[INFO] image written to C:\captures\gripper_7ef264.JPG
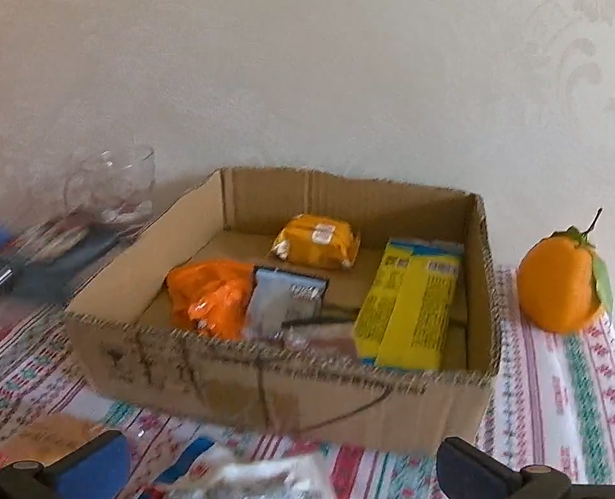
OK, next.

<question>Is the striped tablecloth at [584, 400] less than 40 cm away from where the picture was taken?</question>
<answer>Yes.</answer>
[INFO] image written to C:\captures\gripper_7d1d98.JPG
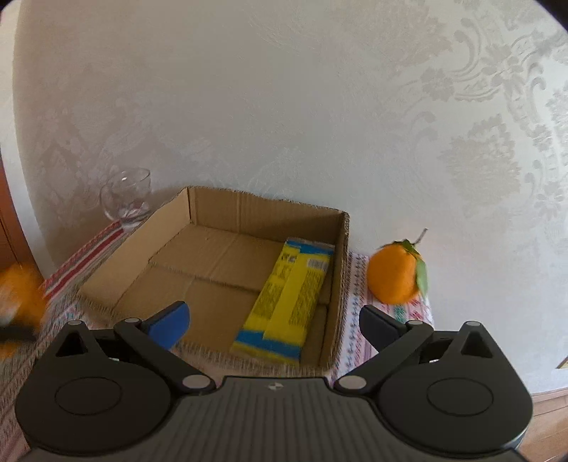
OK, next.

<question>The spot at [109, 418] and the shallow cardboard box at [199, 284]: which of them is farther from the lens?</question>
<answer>The shallow cardboard box at [199, 284].</answer>
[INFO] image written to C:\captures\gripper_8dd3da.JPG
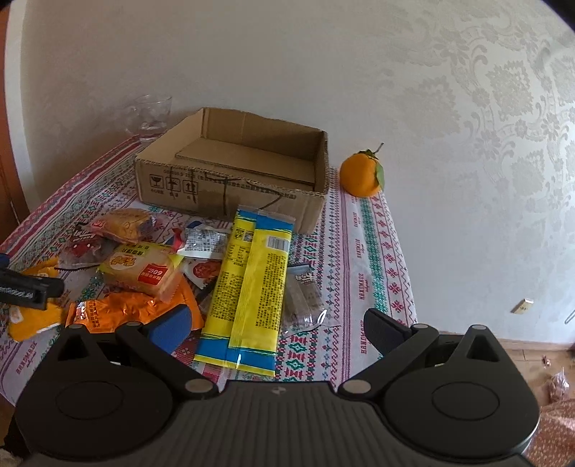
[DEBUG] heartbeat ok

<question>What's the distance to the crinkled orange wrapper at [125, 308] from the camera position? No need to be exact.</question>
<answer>About 20 cm.</answer>
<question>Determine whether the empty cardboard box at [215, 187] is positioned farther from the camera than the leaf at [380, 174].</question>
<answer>No.</answer>
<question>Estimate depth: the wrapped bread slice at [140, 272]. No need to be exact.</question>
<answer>About 22 cm.</answer>
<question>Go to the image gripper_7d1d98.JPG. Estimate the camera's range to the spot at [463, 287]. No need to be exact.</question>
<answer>About 40 cm.</answer>
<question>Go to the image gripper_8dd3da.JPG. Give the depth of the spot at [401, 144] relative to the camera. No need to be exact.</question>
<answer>About 49 cm.</answer>
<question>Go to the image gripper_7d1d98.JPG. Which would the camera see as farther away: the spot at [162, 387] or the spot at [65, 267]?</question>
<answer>The spot at [65, 267].</answer>
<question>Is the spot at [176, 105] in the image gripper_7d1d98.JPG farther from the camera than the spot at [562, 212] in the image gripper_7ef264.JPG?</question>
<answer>No.</answer>
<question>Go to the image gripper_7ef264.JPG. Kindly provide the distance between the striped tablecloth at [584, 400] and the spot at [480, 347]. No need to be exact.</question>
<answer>About 11 cm.</answer>
